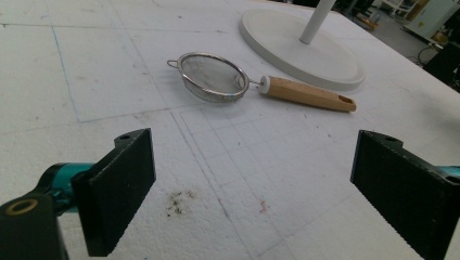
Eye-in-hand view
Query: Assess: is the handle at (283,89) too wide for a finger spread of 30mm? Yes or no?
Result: No.
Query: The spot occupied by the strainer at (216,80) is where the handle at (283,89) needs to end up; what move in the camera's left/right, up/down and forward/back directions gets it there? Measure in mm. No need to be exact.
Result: 69mm left, 9mm up, 1mm forward.
